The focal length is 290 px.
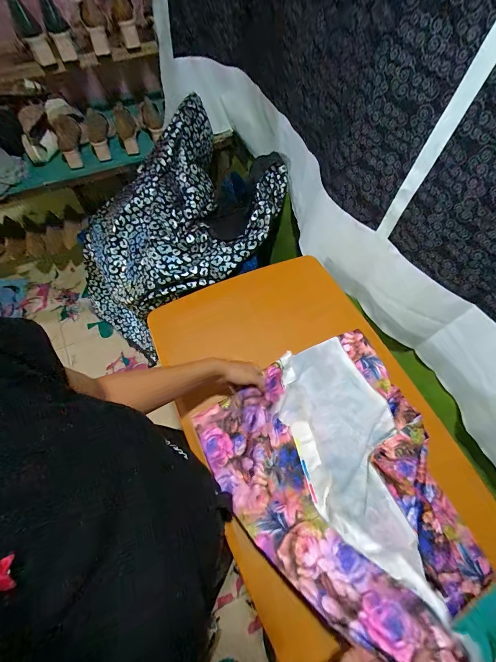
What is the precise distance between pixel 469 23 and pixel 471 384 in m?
0.65

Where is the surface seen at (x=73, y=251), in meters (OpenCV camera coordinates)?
(-0.945, -0.427, 1.593)

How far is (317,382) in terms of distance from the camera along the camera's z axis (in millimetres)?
635

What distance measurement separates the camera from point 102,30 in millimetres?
1025

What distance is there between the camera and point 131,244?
40.09 inches

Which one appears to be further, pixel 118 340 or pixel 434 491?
pixel 118 340

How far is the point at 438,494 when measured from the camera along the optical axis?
560mm

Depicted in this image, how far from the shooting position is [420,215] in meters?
0.55

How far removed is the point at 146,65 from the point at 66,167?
0.48 metres

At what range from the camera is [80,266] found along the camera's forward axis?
5.419 feet

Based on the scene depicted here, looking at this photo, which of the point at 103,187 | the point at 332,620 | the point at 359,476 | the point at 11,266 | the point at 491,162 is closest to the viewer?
the point at 332,620

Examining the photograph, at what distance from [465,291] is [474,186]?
20.1cm

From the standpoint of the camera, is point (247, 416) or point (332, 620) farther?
point (247, 416)

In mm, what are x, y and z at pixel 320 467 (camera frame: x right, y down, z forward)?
(133, 251, 542)

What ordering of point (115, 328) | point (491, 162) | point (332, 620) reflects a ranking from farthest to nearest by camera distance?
point (115, 328) → point (491, 162) → point (332, 620)

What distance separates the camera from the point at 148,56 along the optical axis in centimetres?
105.5

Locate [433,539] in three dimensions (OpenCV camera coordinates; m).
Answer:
(0.324, 0.363, 0.514)

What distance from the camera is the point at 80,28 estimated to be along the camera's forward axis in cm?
97.2

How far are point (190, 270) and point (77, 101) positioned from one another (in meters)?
0.99

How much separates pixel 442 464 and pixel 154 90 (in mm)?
1647

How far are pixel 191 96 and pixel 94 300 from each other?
92.4cm

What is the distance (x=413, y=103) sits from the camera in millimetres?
474
